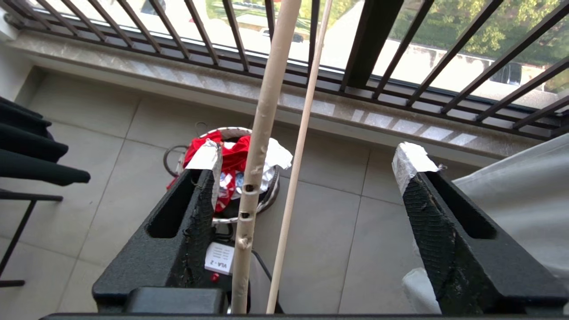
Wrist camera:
- Report the depth value at the surface at x=85, y=152. A rough figure will do. Answer in a sentence.
- The camera depth at the surface at x=85, y=152 is 148 cm.
- Is the surface at x=459, y=175 nearer the camera than the surface at x=425, y=133, or is it the reverse? Answer in a sentence.
- From the camera's viewpoint, the closer of the surface at x=459, y=175 and the surface at x=425, y=133 is the surface at x=425, y=133.
- Could you figure out which of the surface at x=160, y=153 and the surface at x=170, y=66 is farther away? Answer in a sentence.
- Given the surface at x=160, y=153 and the surface at x=170, y=66, the farther one from the lens is the surface at x=160, y=153.
- The surface at x=298, y=260 — depth? A rough figure will do. Answer in a sentence.
- The surface at x=298, y=260 lies at roughly 131 cm from the camera.
- Estimate depth: the surface at x=29, y=205. A rough figure will do. Answer in a sentence.
- The distance from the camera to the surface at x=29, y=205 comes out to 131 cm.
